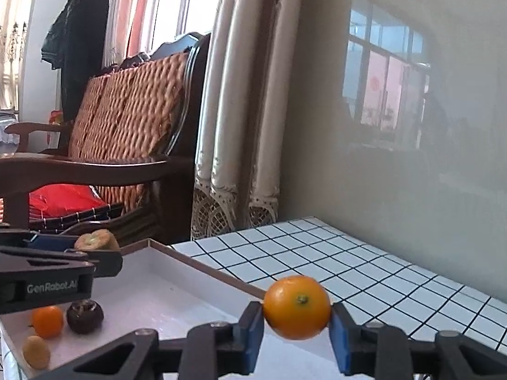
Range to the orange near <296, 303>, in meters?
Close to 0.134 meters.
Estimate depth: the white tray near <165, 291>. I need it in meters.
It's roughly 0.369 meters from the lens.
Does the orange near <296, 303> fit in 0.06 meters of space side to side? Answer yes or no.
yes
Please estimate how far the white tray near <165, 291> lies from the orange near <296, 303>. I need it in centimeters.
roughly 28.2 centimeters
